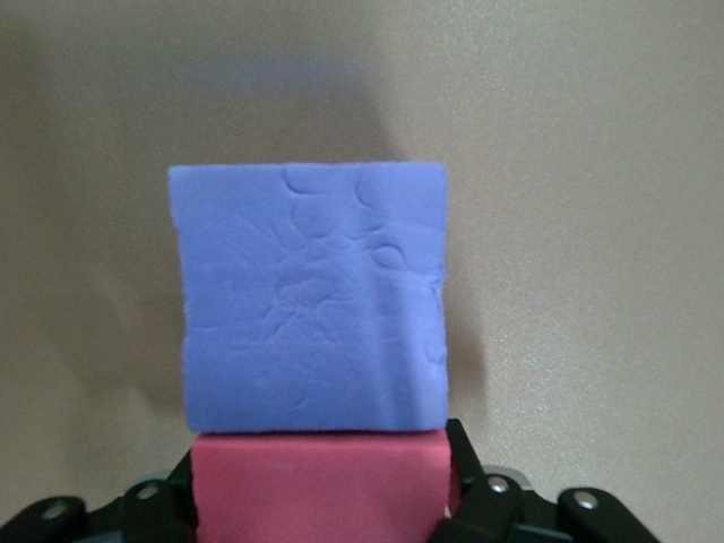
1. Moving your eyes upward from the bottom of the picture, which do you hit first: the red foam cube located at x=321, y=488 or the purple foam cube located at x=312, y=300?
The red foam cube
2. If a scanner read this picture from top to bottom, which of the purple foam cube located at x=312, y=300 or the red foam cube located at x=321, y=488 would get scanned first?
The purple foam cube
